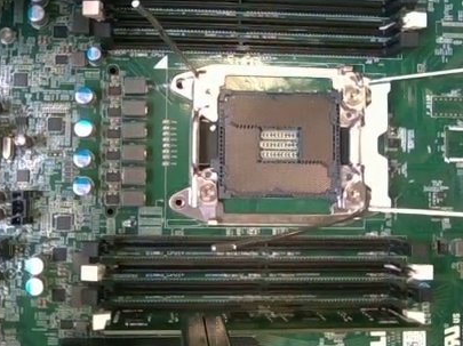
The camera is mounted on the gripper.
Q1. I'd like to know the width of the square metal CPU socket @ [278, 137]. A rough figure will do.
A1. About 6 centimeters

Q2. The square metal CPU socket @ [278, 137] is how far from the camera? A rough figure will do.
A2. About 22 centimeters

